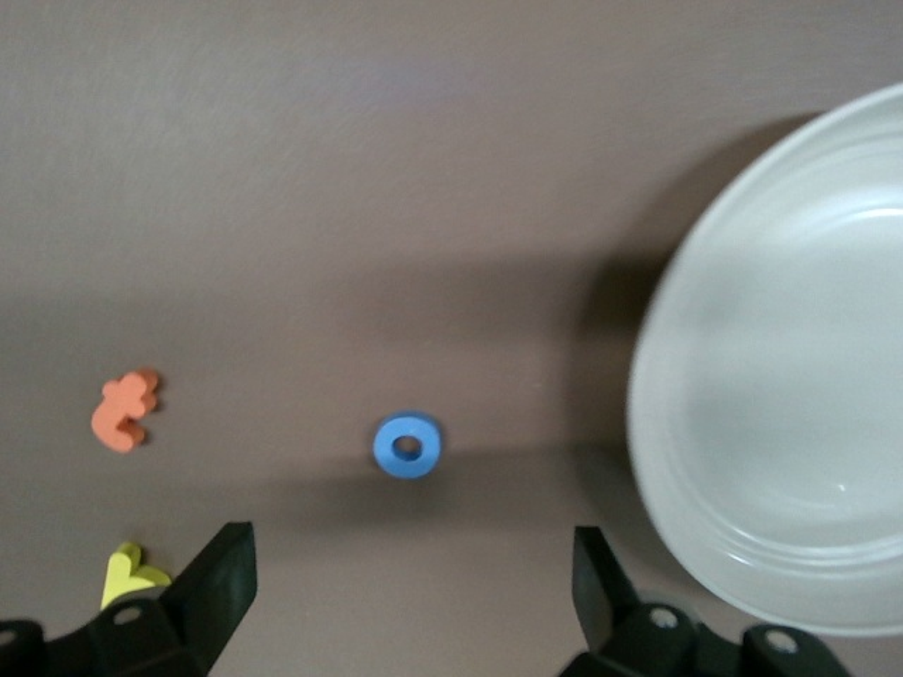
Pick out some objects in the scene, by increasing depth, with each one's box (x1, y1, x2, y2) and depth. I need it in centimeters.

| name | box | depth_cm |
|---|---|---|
| orange foam piece | [92, 368, 158, 453] | 19.4 |
| blue foam ring | [372, 410, 442, 480] | 20.4 |
| white bowl | [628, 86, 903, 635] | 20.6 |
| yellow foam piece | [100, 542, 171, 609] | 20.9 |

